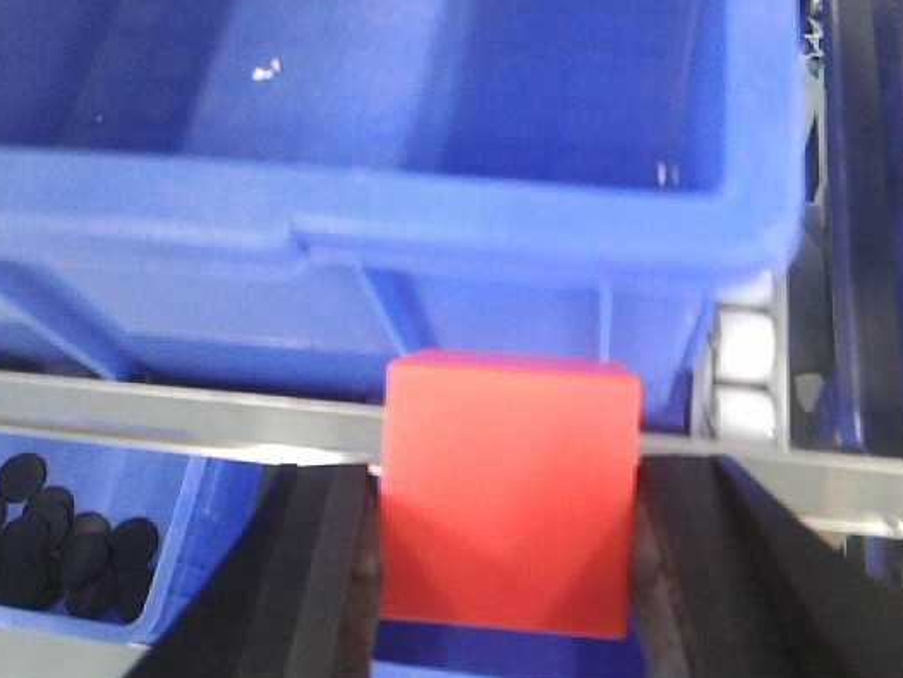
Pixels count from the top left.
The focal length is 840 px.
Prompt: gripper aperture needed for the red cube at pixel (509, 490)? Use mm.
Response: 33 millimeters

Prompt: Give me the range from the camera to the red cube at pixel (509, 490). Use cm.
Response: 11.0 centimeters

